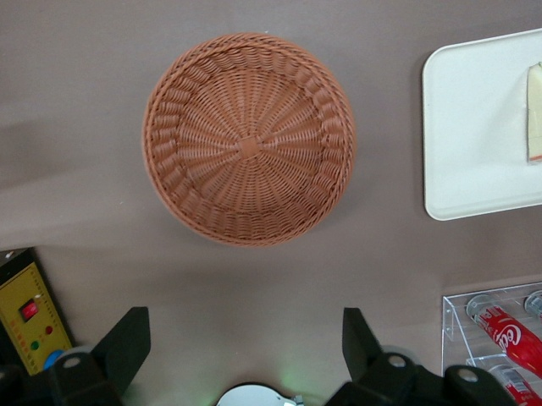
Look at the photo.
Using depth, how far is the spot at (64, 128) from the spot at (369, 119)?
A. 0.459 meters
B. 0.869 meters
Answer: A
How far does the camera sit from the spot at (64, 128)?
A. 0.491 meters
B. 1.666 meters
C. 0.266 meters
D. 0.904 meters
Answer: A
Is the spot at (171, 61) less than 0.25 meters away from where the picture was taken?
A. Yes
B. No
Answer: B
